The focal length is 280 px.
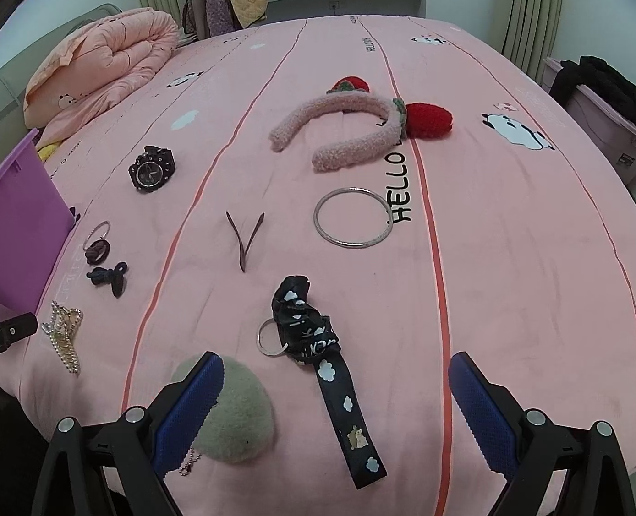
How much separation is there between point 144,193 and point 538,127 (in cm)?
61.4

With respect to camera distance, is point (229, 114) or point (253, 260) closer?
point (253, 260)

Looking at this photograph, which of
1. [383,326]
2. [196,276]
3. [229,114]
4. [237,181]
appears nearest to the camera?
[383,326]

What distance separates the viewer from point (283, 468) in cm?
14.3

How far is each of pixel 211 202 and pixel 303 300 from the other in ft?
0.58

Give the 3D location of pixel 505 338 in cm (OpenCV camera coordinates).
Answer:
(13.8, 5.7, 16.8)

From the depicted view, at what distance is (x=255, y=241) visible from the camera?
0.819 feet

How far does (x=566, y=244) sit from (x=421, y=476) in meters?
0.25

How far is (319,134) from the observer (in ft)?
1.10

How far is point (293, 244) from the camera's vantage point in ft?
0.80

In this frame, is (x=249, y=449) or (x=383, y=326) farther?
(x=383, y=326)

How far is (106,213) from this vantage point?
328 mm

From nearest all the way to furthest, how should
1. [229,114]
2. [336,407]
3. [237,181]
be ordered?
1. [336,407]
2. [237,181]
3. [229,114]

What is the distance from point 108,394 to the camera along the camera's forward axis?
178 mm

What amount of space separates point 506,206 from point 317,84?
1.296ft

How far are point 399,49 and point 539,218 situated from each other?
24.74 inches

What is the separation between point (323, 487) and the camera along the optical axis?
0.437 ft

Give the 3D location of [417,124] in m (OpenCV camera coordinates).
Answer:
(0.116, -0.163, 0.296)

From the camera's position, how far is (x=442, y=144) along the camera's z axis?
30.1 cm

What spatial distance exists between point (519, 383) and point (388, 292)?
0.12 meters

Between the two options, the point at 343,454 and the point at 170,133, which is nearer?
the point at 343,454

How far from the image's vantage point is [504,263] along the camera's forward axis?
0.665ft

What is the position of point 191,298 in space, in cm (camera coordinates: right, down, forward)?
(-10.9, 3.3, 22.4)
